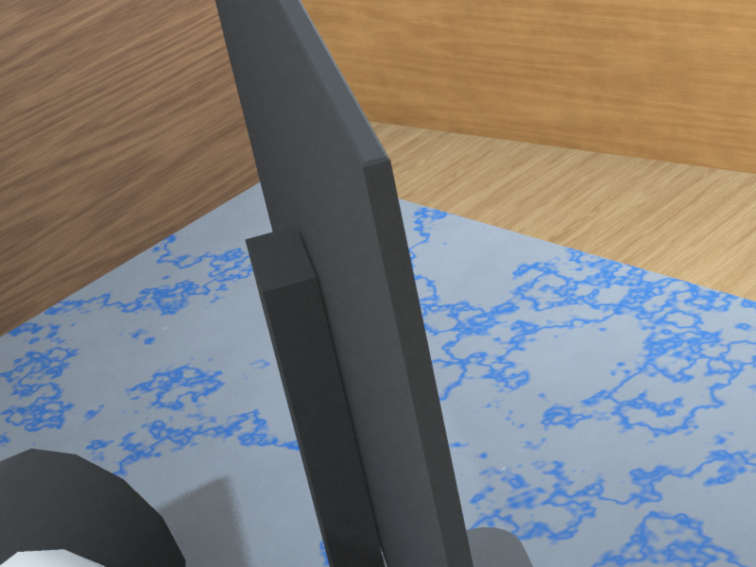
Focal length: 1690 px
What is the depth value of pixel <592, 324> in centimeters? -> 120.8
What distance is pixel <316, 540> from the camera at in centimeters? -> 105.4
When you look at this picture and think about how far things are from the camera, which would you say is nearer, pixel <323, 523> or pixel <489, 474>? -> pixel <323, 523>
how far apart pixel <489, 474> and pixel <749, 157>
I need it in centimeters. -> 195.7
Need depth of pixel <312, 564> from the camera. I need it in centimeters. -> 103.4
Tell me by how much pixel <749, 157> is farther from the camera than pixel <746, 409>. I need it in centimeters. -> 183.2
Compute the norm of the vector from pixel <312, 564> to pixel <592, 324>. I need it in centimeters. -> 29.7
